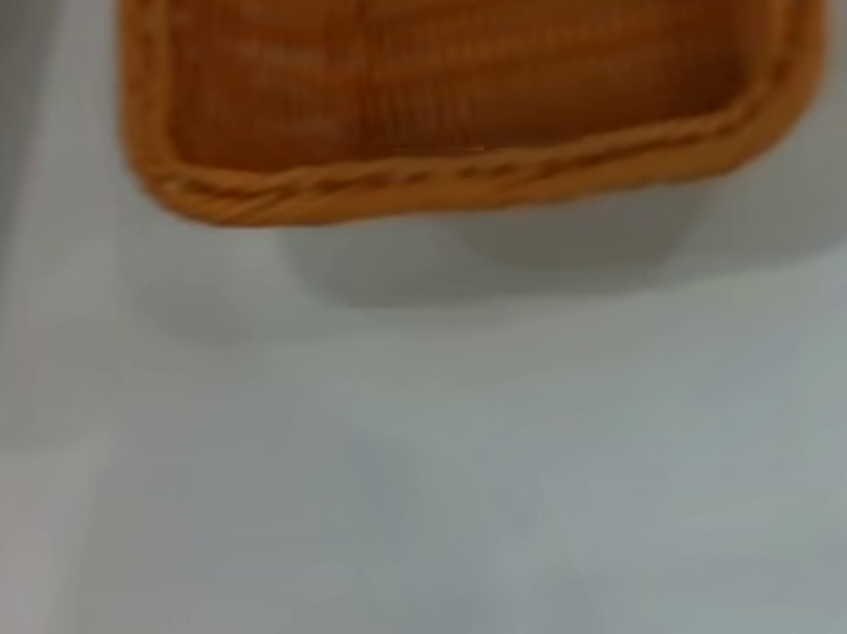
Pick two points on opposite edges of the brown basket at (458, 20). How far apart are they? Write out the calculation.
Physical size ~ 20.9 cm
Opposite edges: (119, 30), (823, 30)
Size in the image = 823 - 119 = 704 px
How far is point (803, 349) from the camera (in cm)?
45.6
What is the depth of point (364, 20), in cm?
51.0
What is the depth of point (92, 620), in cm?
49.8
